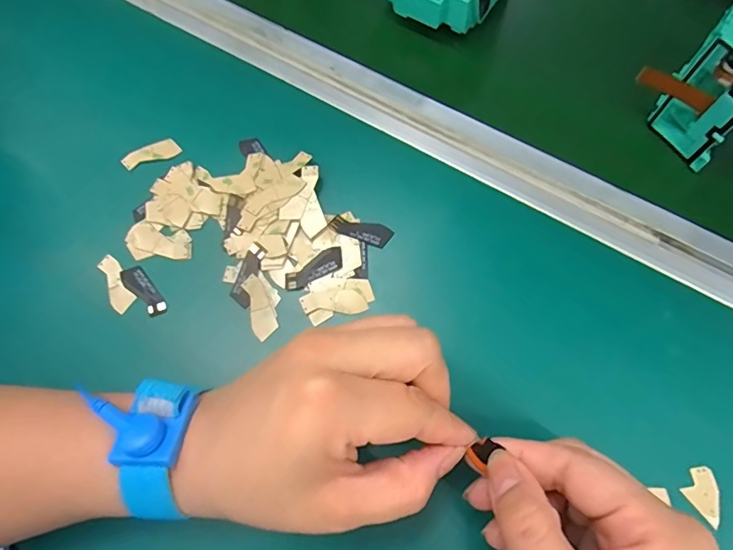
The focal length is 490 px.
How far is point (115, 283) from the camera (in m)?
0.29
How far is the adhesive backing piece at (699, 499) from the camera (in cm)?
23.7
